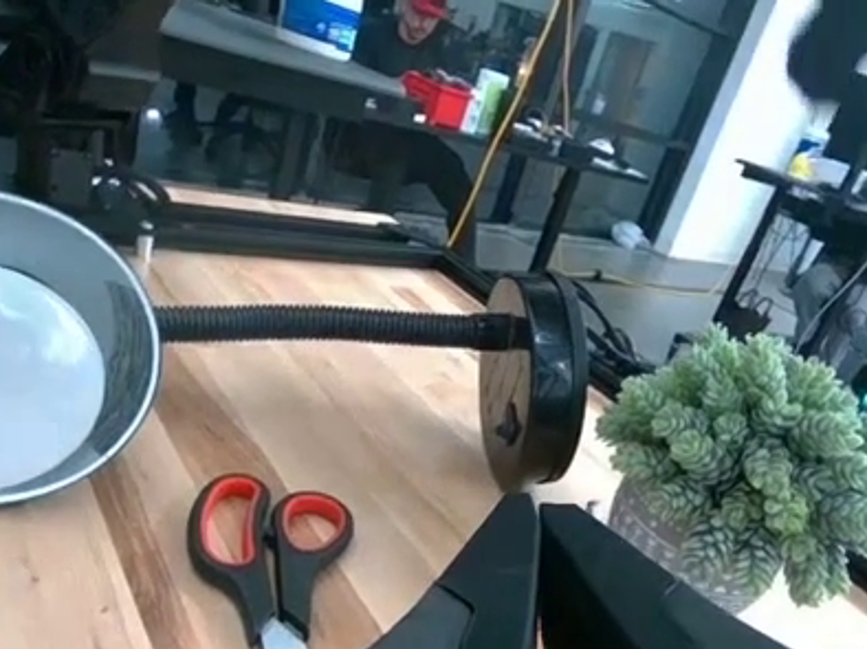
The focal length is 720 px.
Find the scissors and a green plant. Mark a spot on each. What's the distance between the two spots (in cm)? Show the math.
Scissors: pixel (273, 608), depth ≈ 28.6 cm
Green plant: pixel (753, 452), depth ≈ 32.0 cm
Difference across the image ≈ 21.5 cm
Depth difference = 32.0 − 28.6 = 3.4 cm
Distance = √(difference across the image² + depth difference²) = √(21.5² + 3.4²) = 21.8 cm
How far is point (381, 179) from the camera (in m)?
2.836
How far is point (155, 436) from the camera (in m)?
0.367
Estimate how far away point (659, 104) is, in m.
4.743
